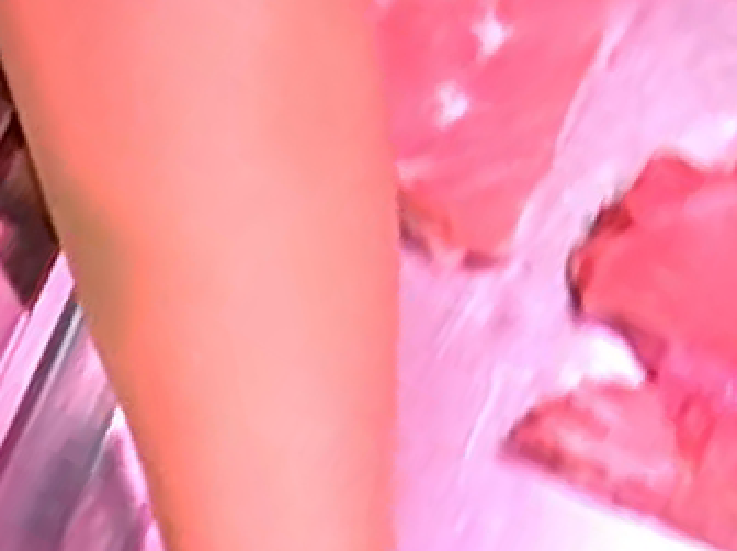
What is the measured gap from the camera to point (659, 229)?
56.8 centimetres

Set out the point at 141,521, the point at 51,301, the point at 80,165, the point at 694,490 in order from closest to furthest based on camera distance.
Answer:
the point at 80,165
the point at 51,301
the point at 694,490
the point at 141,521

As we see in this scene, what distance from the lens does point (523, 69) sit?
1.926 ft

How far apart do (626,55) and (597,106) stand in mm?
28

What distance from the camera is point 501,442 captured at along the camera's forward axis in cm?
58.0

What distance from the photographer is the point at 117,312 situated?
31.8 centimetres

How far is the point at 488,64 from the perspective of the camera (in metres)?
0.584

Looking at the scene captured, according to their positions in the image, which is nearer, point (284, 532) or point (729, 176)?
point (284, 532)

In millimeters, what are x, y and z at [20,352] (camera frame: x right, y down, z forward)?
(-85, 18, 352)

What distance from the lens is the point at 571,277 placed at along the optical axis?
59.1cm

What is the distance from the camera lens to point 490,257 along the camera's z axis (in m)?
0.593

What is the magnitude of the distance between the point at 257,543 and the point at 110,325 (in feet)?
0.191

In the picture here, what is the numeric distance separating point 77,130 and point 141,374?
0.057m

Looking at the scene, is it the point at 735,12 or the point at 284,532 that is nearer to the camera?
the point at 284,532

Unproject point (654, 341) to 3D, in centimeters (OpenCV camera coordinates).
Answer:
(11.7, 2.7, 57.6)

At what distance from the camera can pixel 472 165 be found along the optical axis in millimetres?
586

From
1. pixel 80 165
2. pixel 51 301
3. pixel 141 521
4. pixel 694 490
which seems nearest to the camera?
pixel 80 165

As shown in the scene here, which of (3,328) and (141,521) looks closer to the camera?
(3,328)

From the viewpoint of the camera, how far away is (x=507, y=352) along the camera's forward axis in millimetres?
589

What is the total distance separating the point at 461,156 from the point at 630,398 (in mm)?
119

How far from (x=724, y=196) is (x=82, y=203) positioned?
324 millimetres

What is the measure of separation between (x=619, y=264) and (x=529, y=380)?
61 mm

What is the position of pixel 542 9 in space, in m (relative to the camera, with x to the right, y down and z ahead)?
(0.074, -0.113, 0.591)
